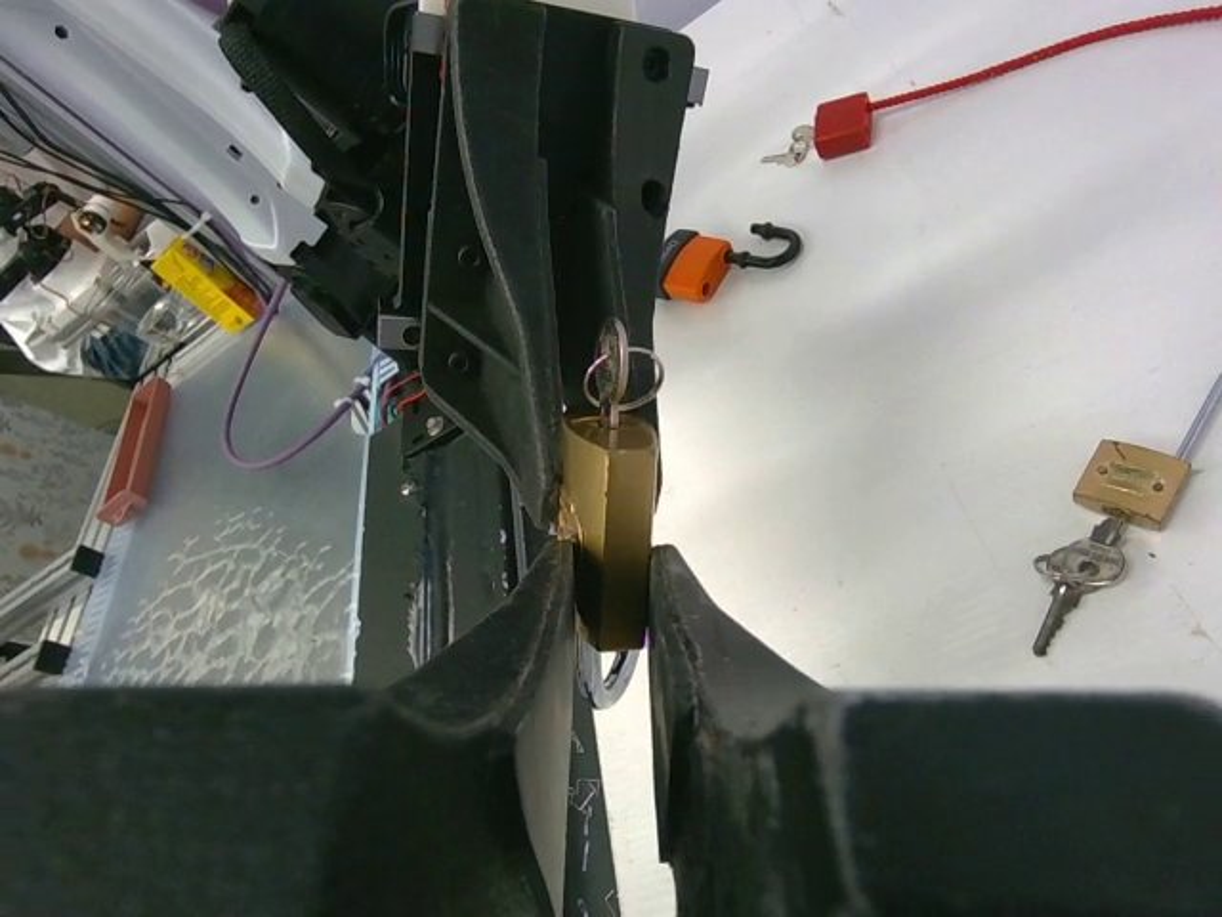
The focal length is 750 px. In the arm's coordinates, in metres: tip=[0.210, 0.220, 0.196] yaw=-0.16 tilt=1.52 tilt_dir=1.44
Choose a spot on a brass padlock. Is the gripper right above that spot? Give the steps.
Brass padlock: at (608, 491)
Going straight down, the gripper lands at: (880, 770)
Offset right in the picture ~ 0.011 m (as if seen from straight overhead; perspective puts the point's pixel left of the landing spot)
Offset up in the picture ~ 0.002 m
Picture right, in the arm's axes = (cos(yaw), sin(yaw)) = (cos(-0.16), sin(-0.16)) = (0.987, -0.159)
Picture up, in the arm's axes = (-sin(yaw), cos(yaw)) = (0.159, 0.987)
Move = offset right * picture right + offset up * picture up = 0.011 * (0.987, -0.159) + 0.002 * (0.159, 0.987) = (0.011, 0.000) m
New position = tip + move = (0.210, 0.220) + (0.011, 0.000) = (0.221, 0.220) m
Length of the move = sqrt(0.011**2 + 0.000**2) = 0.011 m
Lined up (within 0.02 m)? 0.011 < 0.02, so yes
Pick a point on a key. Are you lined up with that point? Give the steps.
Key: at (804, 134)
Going straight down, the gripper lands at: (880, 770)
Offset right in the picture ~ 0.036 m (as if seen from straight overhead; perspective puts the point's pixel left of the landing spot)
Offset up in the picture ~ 0.373 m
Picture right, in the arm's axes = (cos(yaw), sin(yaw)) = (cos(-0.16), sin(-0.16)) = (0.987, -0.159)
Picture up, in the arm's axes = (-sin(yaw), cos(yaw)) = (0.159, 0.987)
Move = offset right * picture right + offset up * picture up = 0.036 * (0.987, -0.159) + 0.373 * (0.159, 0.987) = (0.095, 0.362) m
New position = tip + move = (0.210, 0.220) + (0.095, 0.362) = (0.305, 0.582) m
Length of the move = sqrt(0.095**2 + 0.362**2) = 0.374 m
Lined up (within 0.02 m)? 0.374 >= 0.02, so no
